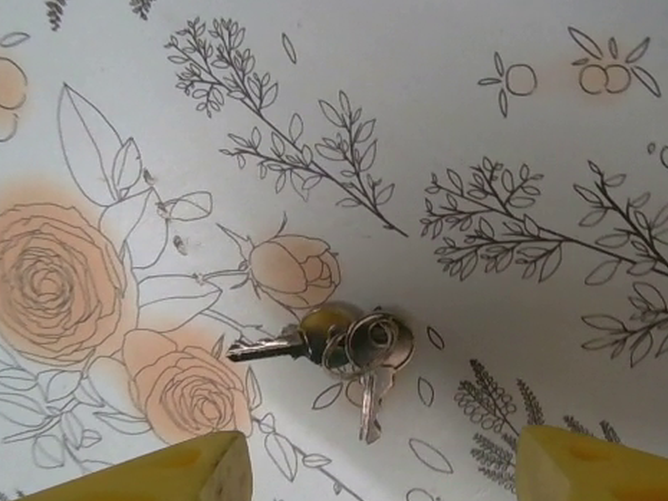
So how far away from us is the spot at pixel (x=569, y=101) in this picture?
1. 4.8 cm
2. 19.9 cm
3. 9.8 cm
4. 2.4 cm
3
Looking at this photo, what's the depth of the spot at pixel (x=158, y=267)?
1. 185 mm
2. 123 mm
2
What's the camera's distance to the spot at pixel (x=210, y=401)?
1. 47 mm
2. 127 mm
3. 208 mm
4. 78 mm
2
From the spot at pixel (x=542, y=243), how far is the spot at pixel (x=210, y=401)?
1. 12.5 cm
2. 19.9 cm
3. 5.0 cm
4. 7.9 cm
4
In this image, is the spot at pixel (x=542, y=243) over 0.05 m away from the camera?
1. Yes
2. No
1
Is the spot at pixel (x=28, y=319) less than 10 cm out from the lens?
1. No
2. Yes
1
